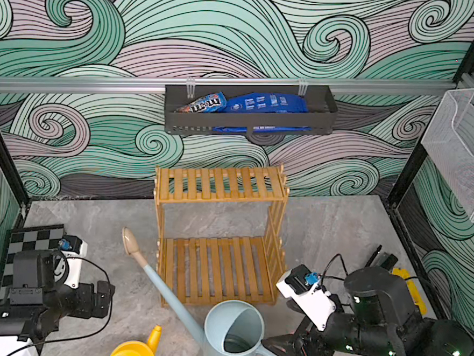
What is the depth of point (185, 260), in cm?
107.5
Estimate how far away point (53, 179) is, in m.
1.231
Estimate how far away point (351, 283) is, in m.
0.509
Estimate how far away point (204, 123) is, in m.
0.918
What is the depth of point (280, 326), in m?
0.963
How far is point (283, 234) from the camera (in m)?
1.148
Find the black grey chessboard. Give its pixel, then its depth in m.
(46, 238), 1.088 m
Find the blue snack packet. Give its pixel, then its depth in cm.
(295, 103), 94.0 cm
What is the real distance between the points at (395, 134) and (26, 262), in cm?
102.1
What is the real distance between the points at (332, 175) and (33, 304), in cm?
96.1
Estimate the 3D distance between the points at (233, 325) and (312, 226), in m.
0.560
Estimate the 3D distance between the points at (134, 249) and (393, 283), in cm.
47.9
